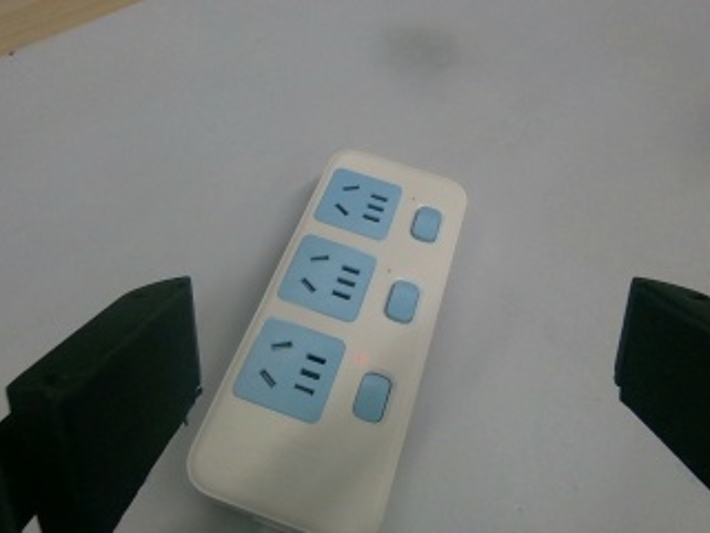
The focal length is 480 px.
More than 10 inches between the camera and the strip located at column 338, row 334?
nope
Now find how far the strip located at column 338, row 334 is from the spot at column 420, row 274. No need to be exact. Spell it out.
two inches
How far apart are the spot at column 163, row 212 and the small blue button located at column 400, row 300 in real space, point to point? No need to be exact. Spell it out.
five inches
Tell me the distance from the viewpoint to the small blue button located at column 400, row 300. No need to be exact. Spell it out.
eight inches
Q: distance between the spot at column 140, row 276 and the spot at column 376, row 169? No need to be exact. Spell it out.
five inches
